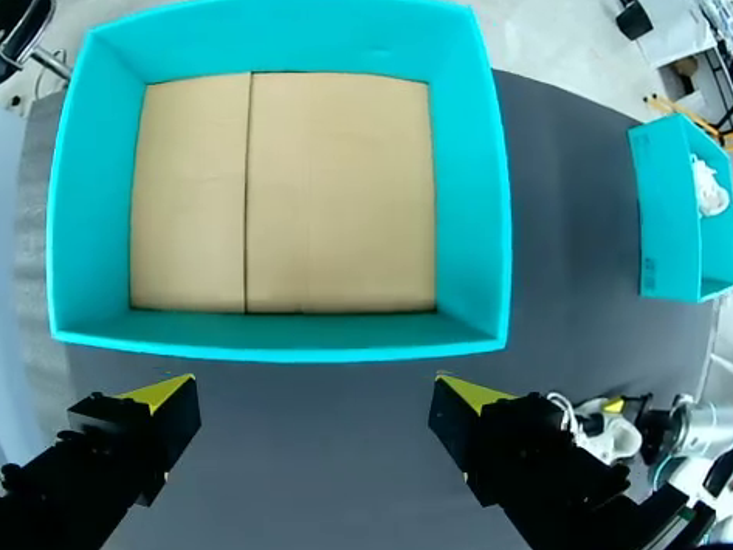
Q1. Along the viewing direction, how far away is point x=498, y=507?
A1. 419 millimetres.

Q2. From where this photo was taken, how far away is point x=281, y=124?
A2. 324 millimetres.

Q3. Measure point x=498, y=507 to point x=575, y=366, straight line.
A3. 263 millimetres.

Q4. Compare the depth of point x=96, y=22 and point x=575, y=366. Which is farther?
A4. Point x=96, y=22.

